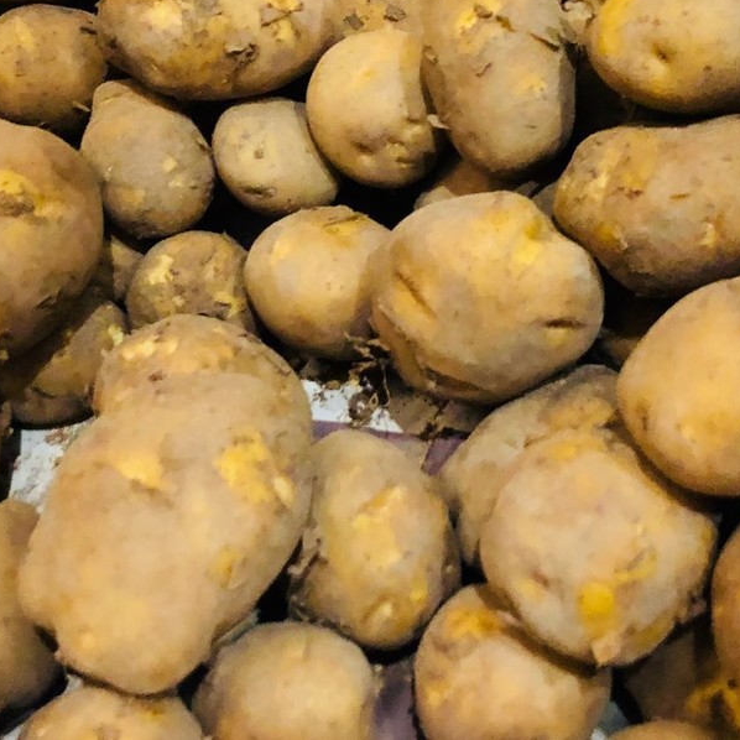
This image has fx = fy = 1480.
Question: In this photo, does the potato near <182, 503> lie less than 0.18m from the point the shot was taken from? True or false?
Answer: false

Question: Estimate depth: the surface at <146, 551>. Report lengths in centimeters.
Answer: about 41.6cm

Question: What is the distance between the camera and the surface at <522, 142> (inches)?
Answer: about 19.8in

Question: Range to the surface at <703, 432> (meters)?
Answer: about 0.416m

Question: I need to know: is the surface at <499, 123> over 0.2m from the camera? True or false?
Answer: true

